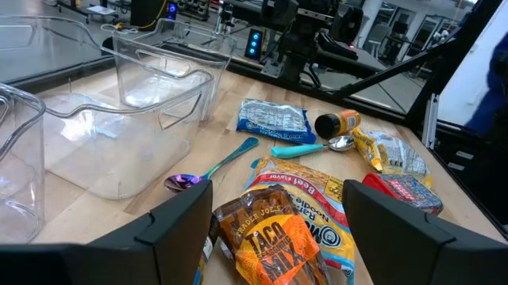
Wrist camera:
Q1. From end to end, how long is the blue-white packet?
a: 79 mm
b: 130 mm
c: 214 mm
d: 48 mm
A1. b

